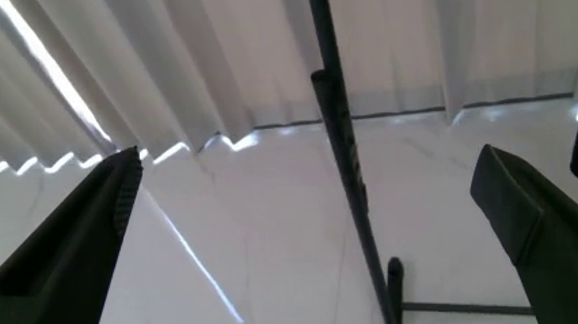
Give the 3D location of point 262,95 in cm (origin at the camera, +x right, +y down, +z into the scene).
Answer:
(-9.9, -24.0, 160.7)

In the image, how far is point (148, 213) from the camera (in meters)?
1.54

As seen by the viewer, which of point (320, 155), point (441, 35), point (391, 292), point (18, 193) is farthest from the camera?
point (18, 193)

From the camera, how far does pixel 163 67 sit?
1.50m

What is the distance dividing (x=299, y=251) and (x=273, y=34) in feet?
2.23

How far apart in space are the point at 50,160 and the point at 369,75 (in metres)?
1.41

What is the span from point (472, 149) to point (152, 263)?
1055 mm

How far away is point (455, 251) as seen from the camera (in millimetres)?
1147

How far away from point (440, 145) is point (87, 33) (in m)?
1.20

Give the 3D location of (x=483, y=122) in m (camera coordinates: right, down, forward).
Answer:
(0.614, -0.123, 1.419)

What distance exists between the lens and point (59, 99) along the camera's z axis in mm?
1644

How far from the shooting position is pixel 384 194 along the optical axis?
4.371 feet

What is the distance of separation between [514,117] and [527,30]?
0.881ft

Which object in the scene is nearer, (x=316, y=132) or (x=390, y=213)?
(x=390, y=213)

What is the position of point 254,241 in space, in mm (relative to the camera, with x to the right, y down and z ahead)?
(-107, 245, 1335)

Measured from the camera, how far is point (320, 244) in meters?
1.27

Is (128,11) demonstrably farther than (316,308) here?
Yes

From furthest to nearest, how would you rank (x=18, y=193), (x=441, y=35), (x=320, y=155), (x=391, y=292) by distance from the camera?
1. (x=18, y=193)
2. (x=320, y=155)
3. (x=441, y=35)
4. (x=391, y=292)

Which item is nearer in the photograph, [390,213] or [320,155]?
[390,213]

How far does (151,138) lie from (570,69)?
1.44 m

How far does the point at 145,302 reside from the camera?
50.51 inches

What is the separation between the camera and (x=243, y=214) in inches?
55.84

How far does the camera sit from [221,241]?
4.490ft
